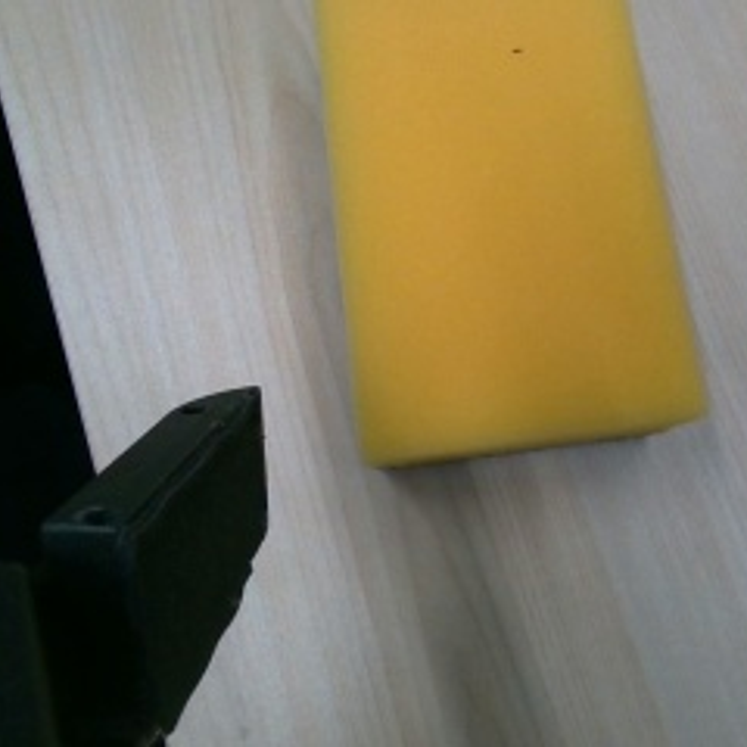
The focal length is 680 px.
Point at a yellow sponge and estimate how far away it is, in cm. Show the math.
Position in the image: (518, 322)
Edge pixels: (341, 234), (663, 202)
Apparent size = √((663 − 341)² + (234 − 202)²) = 324 px
Actual size ≈ 6.6 cm
Depth = focal length × actual size / apparent size = 680 × 6.6 / 324 = 13.9 cm
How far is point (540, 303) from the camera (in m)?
0.134
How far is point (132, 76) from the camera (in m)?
0.176
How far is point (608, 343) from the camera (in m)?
0.133
